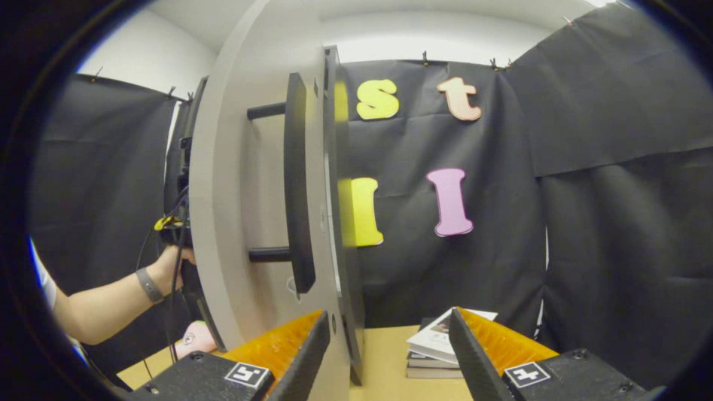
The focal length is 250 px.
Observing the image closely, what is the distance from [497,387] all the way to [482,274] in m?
0.842

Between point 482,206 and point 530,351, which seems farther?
point 482,206

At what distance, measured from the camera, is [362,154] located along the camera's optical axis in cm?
86.7

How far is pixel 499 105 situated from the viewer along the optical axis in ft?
2.555

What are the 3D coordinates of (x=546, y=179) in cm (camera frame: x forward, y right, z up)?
(68.6, 69.1, 10.8)

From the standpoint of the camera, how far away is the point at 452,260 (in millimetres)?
785

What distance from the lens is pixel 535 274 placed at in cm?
71.9

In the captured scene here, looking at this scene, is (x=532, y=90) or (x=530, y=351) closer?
(x=530, y=351)

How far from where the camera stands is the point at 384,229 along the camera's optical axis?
0.844 m

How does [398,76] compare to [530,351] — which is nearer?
[530,351]

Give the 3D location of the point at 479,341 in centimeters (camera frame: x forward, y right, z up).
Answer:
(9.3, 6.3, -8.3)

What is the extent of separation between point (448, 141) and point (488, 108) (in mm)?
235

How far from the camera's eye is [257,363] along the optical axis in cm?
7.9

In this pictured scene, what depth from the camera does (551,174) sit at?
64.1 centimetres

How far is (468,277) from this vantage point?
2.500 feet

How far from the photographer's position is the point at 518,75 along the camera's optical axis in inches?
28.09

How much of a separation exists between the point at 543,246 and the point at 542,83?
30.92 inches

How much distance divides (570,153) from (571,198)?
0.634ft

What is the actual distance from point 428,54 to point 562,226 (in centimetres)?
96.1

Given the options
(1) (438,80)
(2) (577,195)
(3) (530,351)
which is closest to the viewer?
(3) (530,351)

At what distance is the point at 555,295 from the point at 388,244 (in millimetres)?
723

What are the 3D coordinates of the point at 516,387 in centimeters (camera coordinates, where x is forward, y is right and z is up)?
(4.4, 5.3, -7.2)

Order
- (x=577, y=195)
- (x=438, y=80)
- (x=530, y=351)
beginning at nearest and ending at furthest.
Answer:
(x=530, y=351), (x=577, y=195), (x=438, y=80)
